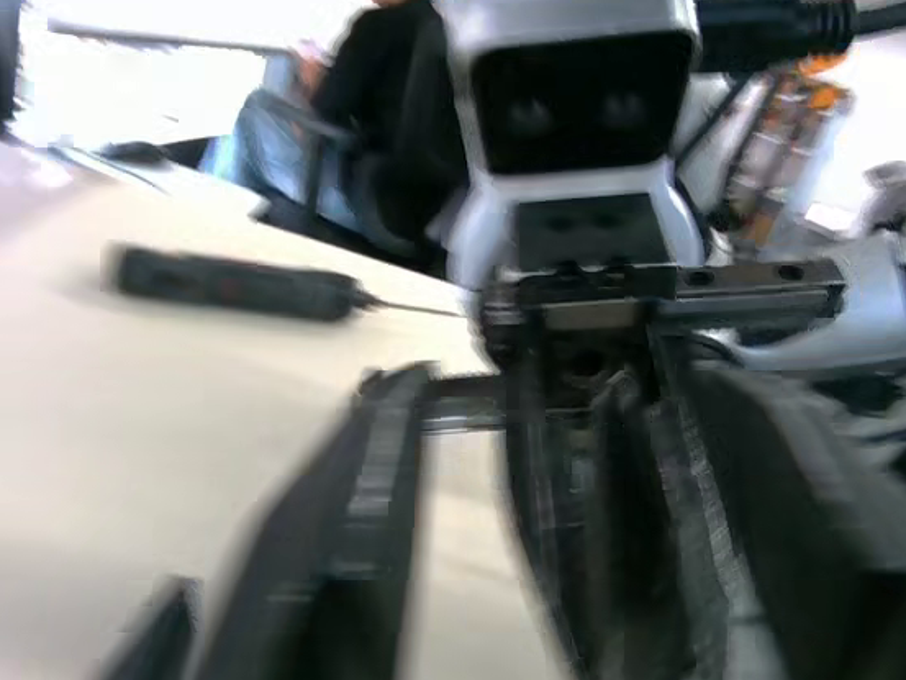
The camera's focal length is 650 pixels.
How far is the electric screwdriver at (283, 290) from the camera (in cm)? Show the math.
True size ≈ 3.6 cm
Endpoints: (280, 315), (286, 268)
Apparent size = √((286 − 280)² + (315 − 268)²) = 47 px
Depth = focal length × true size / apparent size = 650 × 3.6 / 47 = 49.8 cm
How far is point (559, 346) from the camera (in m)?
0.141
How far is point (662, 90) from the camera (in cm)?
11.9
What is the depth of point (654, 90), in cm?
12.0
